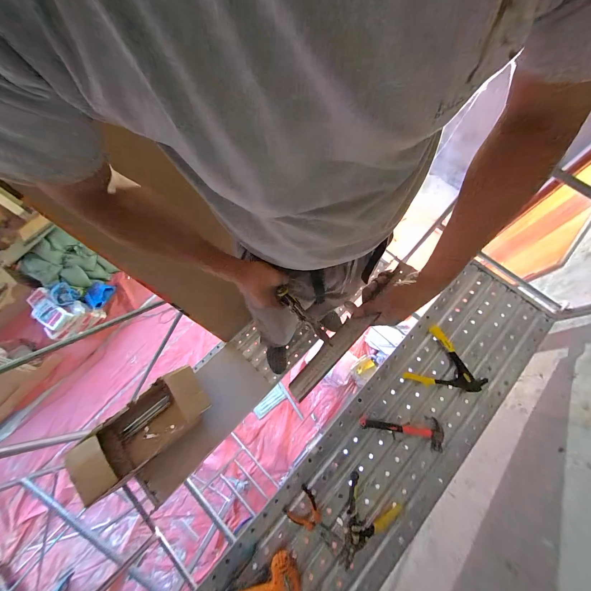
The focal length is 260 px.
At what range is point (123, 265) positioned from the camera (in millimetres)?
698

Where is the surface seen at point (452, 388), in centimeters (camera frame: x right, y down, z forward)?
(54.9, 32.6, 89.8)

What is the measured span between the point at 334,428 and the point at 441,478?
1.168 ft

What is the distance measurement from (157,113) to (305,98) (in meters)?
0.108

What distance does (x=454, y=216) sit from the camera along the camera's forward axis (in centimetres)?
40.8

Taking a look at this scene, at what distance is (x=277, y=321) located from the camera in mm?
729

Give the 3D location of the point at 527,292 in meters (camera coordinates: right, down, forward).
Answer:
(0.949, -0.014, 1.047)

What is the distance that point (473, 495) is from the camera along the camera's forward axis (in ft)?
2.684

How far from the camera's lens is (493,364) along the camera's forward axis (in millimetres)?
915

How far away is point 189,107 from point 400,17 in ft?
0.458

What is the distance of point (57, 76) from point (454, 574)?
1.226 metres

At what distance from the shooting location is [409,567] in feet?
2.748

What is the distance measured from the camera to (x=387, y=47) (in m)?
0.160

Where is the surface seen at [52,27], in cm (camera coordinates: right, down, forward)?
(-13.0, -14.3, 13.7)

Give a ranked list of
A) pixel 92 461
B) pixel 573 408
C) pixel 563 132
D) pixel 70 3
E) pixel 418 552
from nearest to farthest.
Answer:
pixel 70 3 < pixel 563 132 < pixel 573 408 < pixel 418 552 < pixel 92 461

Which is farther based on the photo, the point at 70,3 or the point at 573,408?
the point at 573,408

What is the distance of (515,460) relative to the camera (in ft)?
2.593

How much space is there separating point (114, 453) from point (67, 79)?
141.5cm

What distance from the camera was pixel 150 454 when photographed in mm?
1166

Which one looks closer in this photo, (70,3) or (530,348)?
(70,3)

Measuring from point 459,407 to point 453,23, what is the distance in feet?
3.331

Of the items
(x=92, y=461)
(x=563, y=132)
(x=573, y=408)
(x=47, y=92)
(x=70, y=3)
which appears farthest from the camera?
(x=92, y=461)
